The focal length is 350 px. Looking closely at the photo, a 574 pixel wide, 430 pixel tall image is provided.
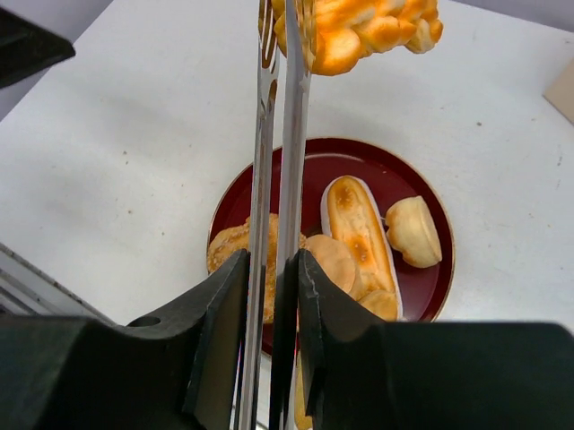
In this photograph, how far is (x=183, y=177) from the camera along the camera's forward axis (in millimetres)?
519

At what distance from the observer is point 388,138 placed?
505 mm

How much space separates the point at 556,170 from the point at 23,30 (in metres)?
0.592

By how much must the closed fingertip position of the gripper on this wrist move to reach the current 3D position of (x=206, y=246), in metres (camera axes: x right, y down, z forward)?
(-0.102, 0.019, 0.322)

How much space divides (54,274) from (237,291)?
0.488 metres

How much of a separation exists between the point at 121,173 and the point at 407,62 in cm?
47.7

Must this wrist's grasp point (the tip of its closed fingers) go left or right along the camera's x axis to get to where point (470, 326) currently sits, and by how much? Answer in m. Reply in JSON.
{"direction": "right", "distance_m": 0.024}

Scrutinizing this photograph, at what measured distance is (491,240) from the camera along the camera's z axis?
17.22 inches

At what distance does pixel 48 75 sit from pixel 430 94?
659 mm

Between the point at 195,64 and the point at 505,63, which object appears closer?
the point at 505,63

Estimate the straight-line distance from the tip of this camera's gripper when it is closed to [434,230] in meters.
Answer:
0.311

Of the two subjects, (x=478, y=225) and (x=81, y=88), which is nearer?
(x=478, y=225)

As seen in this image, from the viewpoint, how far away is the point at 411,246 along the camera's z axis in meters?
0.380

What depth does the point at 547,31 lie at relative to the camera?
1.775 ft

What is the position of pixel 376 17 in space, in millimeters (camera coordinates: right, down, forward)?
(55, -126, 215)

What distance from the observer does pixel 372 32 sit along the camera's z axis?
0.705 ft

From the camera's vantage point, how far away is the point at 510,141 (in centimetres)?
48.3

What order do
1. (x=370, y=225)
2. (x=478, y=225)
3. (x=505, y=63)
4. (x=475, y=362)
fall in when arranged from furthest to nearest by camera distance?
1. (x=505, y=63)
2. (x=478, y=225)
3. (x=370, y=225)
4. (x=475, y=362)

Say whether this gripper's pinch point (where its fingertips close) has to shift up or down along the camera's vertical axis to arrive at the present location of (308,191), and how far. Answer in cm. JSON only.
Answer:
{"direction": "up", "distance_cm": 5.6}

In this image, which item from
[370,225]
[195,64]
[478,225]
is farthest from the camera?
[195,64]

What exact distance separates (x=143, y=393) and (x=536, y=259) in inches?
19.48

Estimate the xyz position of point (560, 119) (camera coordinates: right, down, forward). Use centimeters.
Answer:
(38.2, -14.1, 48.6)

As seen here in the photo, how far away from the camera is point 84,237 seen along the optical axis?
1.648ft

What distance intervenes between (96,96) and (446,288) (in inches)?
24.35

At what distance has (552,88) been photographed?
48.6 centimetres

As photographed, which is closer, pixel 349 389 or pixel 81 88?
pixel 349 389

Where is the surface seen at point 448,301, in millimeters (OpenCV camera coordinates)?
(193, 97, 417)
